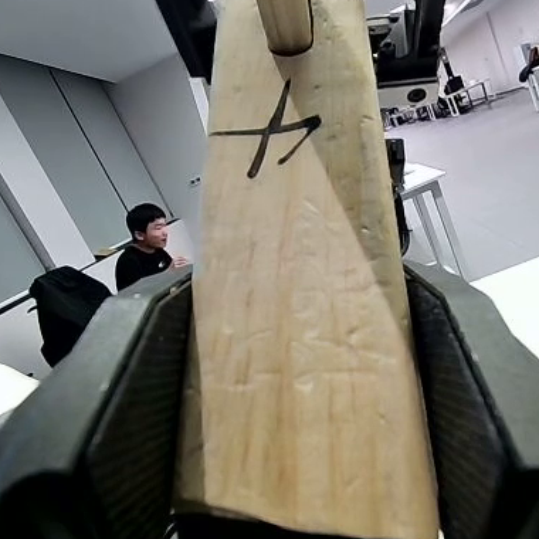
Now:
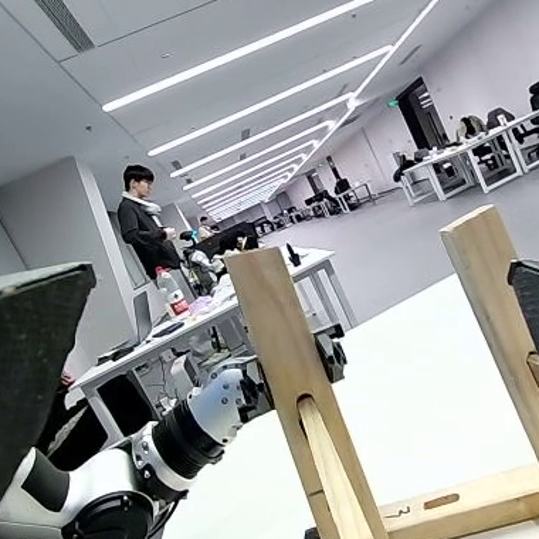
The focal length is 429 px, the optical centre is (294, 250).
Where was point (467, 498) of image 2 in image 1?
out of view
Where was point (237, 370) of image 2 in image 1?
hidden
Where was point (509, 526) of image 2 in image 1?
out of view
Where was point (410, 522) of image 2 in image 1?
out of view
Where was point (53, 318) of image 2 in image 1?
on the gripper
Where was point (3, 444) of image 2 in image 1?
on the gripper
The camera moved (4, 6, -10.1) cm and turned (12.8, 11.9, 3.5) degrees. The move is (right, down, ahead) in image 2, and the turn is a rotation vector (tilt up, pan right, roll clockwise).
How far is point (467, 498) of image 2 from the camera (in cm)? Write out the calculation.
In image 1: out of view, so can't triangulate
Depth ≈ 34.7 cm
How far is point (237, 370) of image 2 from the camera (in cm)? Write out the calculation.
In image 1: hidden, so can't triangulate
Depth ≈ 37.8 cm
